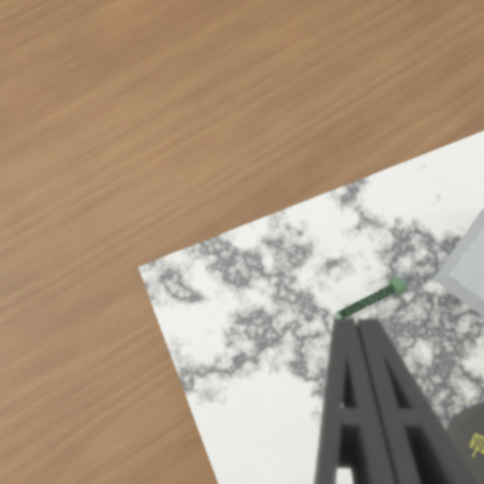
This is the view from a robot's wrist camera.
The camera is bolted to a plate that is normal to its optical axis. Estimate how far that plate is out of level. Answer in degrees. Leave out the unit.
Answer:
9
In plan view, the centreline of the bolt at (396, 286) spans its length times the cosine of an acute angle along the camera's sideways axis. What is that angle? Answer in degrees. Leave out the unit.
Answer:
26
